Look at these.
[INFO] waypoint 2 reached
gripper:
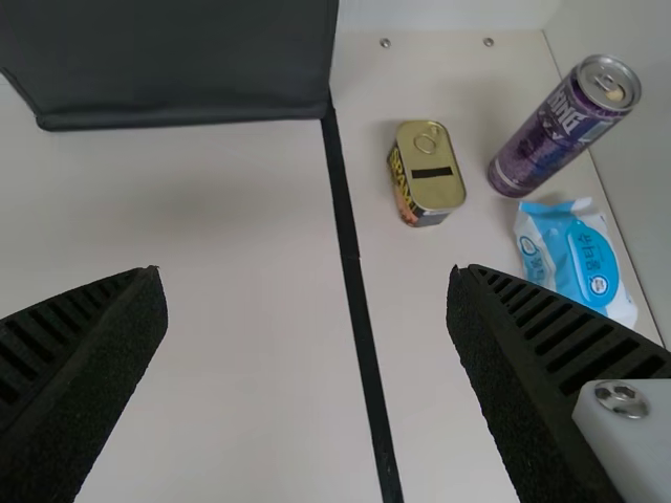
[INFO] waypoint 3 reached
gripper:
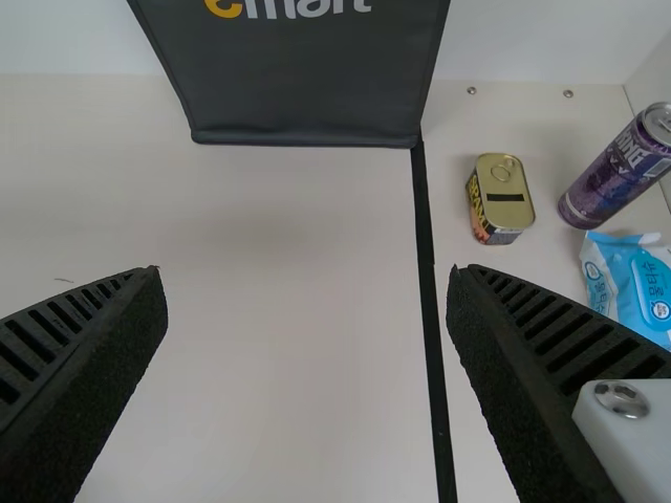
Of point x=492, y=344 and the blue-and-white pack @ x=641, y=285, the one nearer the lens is point x=492, y=344.
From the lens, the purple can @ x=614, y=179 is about 419 mm away.
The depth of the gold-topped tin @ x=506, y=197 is 465 mm.
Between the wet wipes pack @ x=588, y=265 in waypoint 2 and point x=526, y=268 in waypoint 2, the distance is 61 mm.
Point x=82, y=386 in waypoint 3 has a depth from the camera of 74 mm.
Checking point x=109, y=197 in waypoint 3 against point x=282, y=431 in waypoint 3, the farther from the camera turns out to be point x=109, y=197 in waypoint 3.
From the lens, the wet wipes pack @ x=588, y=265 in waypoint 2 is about 375 mm away.
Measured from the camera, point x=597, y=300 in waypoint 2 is 371 mm away.
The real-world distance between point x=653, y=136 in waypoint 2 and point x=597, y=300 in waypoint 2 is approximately 189 mm.
